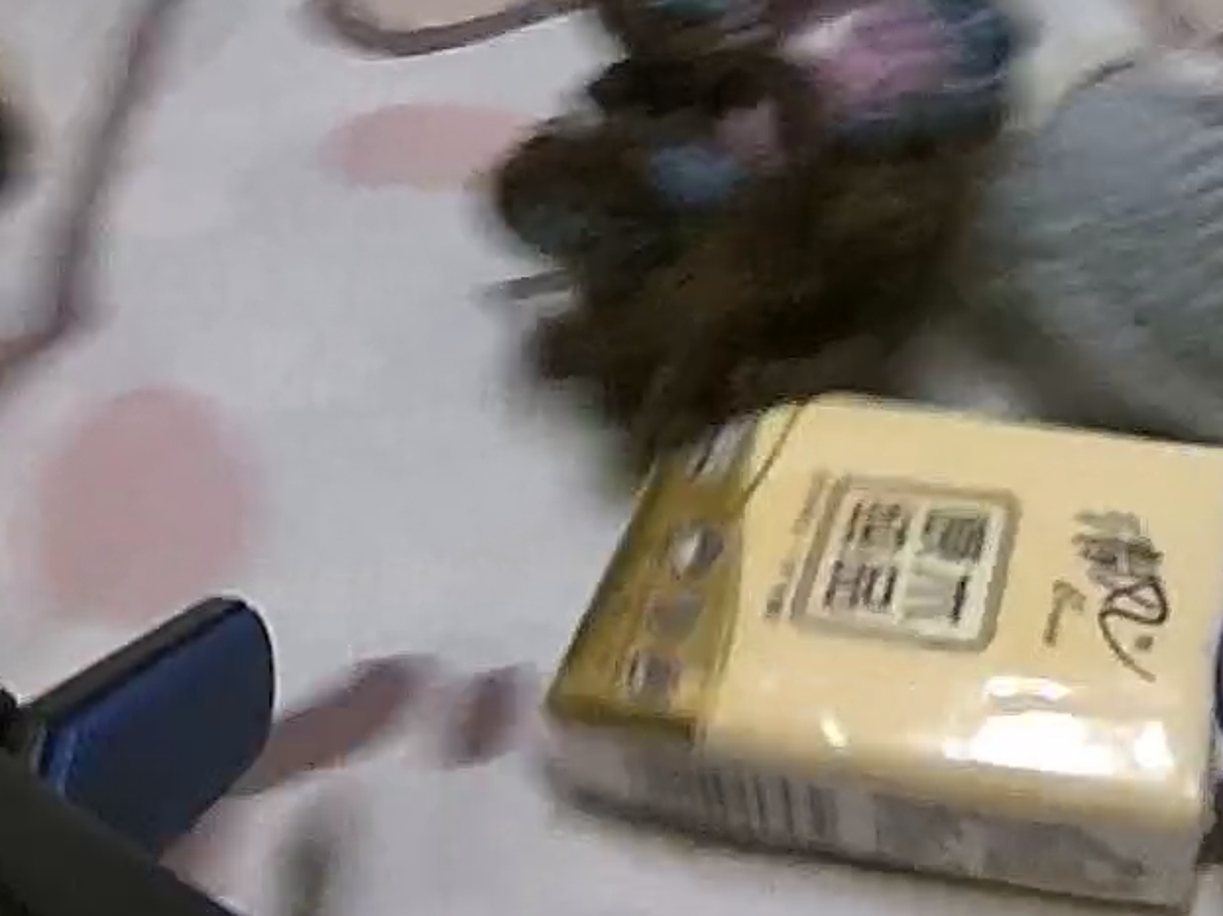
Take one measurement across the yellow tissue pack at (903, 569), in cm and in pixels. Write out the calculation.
Real span ≈ 5.1 cm
Edges: (862, 857), (926, 410)
Span in pixels = √((926 - 862)² + (857 - 410)²) = 452 px
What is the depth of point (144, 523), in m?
0.202
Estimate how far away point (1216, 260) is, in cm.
18.5
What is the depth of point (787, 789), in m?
0.146
